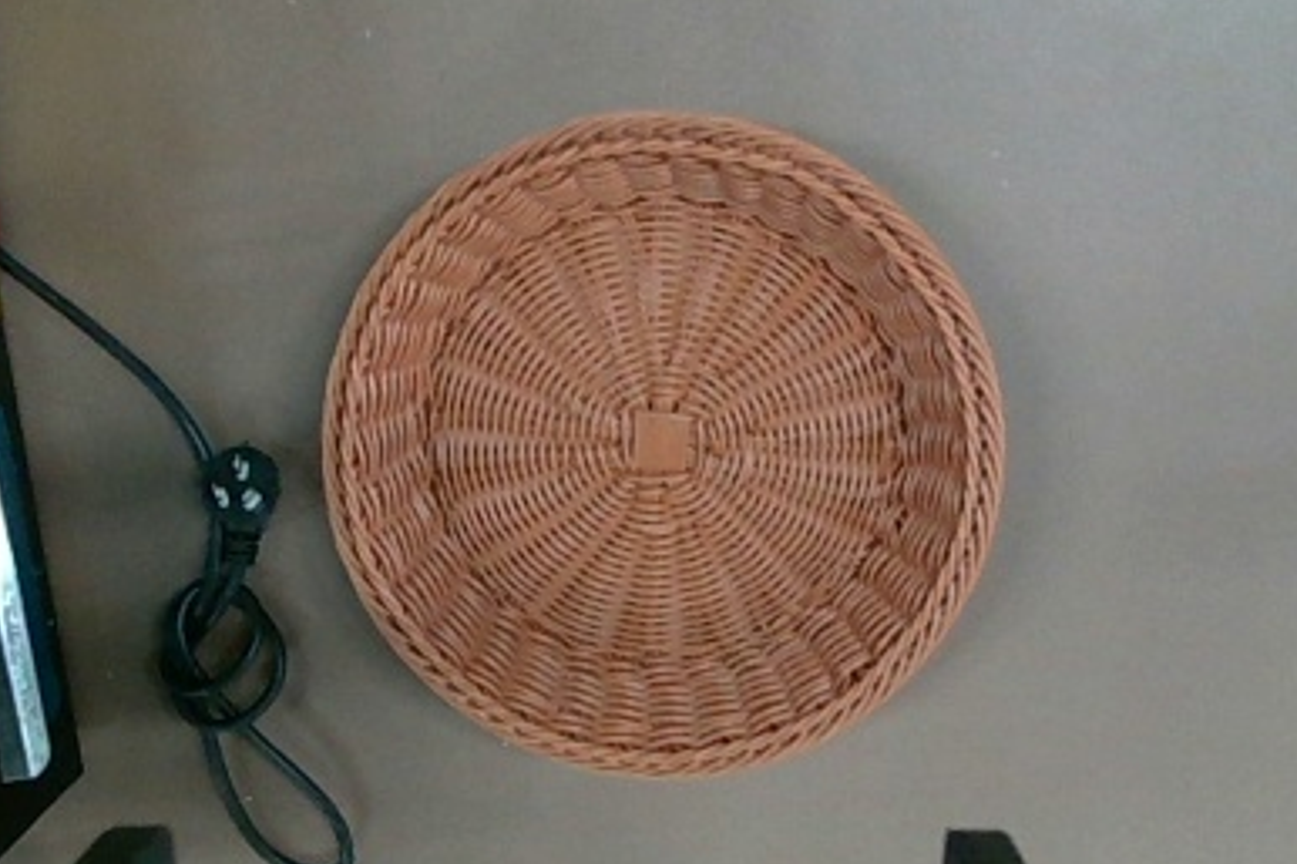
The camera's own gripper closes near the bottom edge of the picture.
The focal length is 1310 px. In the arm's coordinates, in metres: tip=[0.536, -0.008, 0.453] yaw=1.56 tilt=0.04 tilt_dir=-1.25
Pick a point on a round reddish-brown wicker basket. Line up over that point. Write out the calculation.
Round reddish-brown wicker basket: pixel (660, 438)
Going straight down, the gripper lands at: (670, 375)
Offset right in the image ≈ -0.005 m
Offset up in the image ≈ -0.029 m
Image right, in the arm's axes = (cos(yaw), sin(yaw)) = (cos(1.56), sin(1.56)) = (0.011, 1.000)
Image up, in the arm's axes = (-sin(yaw), cos(yaw)) = (-1.000, 0.011)
Move = offset right × image right + offset up × image up = -0.005 × (0.011, 1.000) + (-0.029) × (-1.000, 0.011) = (0.029, -0.005) m
Goal = tip + move = (0.536, -0.008) + (0.029, -0.005) = (0.565, -0.013) m
Length of the move = √(0.029² + (-0.005)²) = 0.029 m
Already lined up (within 0.02 m)? 0.029 ≥ 0.02, so no
